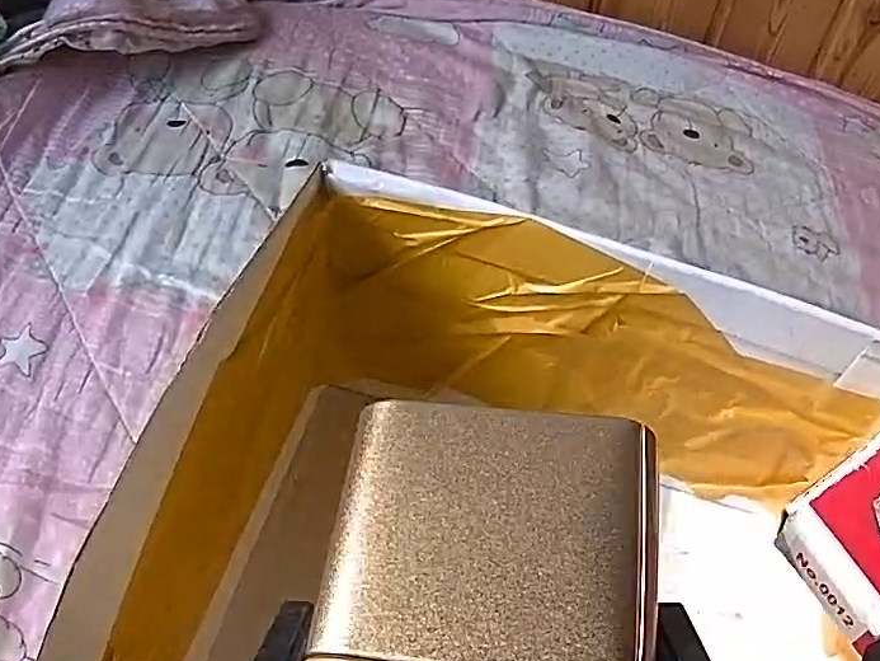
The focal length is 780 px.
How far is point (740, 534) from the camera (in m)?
0.323
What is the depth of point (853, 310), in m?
0.419
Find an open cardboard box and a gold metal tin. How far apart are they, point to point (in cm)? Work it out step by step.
Open cardboard box: pixel (277, 244), depth: about 22.1 cm
Gold metal tin: pixel (497, 563), depth: about 10.1 cm
Offset in the image plane: about 9.4 cm
Depth offset = 22.1 - 10.1 = 12.0 cm
Straight-line distance = sqrt(offset in the image plane^2 + depth offset^2) = sqrt(9.4^2 + 12.0^2) = 15.2 cm
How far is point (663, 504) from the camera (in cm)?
32.6
